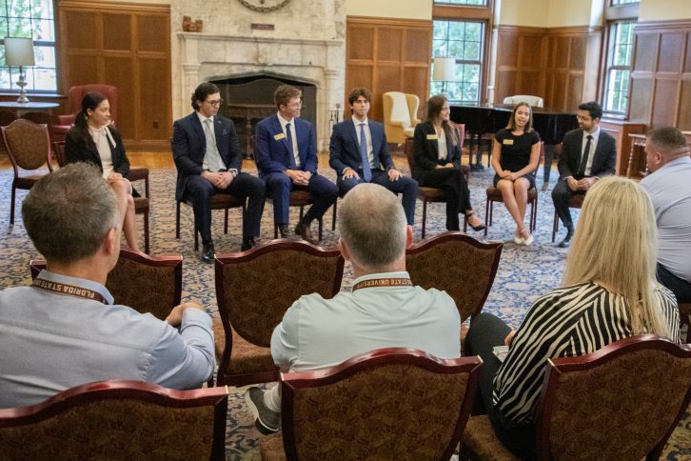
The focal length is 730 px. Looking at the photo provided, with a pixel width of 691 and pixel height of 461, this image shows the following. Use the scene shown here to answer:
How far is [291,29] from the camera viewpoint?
1153cm

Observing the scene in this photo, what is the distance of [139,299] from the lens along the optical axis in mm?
2632

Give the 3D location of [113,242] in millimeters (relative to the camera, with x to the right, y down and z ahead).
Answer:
(-543, 28, 1729)

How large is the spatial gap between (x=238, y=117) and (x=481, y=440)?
985 centimetres

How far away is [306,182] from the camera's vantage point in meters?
6.01

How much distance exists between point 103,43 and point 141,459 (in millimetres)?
10825

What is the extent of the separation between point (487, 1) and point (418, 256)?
10.9 meters

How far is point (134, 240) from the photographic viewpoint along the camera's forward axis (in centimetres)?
535

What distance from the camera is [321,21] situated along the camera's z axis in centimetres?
1166

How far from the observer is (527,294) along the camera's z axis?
4.93 m

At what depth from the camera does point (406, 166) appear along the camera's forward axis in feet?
35.6

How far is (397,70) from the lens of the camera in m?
12.5

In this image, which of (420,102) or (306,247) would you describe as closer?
(306,247)

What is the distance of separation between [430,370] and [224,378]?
4.74ft

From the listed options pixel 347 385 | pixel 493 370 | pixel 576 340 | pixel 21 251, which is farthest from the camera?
pixel 21 251

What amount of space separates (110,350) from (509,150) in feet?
18.2

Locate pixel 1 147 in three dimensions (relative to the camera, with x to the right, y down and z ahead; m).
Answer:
(-5.08, -1.23, 10.95)

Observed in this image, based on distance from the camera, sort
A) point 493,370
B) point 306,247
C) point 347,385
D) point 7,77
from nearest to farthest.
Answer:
1. point 347,385
2. point 493,370
3. point 306,247
4. point 7,77

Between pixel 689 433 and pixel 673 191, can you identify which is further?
pixel 673 191

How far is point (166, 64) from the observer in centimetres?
1149

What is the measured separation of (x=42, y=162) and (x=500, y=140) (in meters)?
4.12

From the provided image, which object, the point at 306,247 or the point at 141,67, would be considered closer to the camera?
the point at 306,247

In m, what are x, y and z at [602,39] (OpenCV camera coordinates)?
(4.16, -3.09, 11.83)
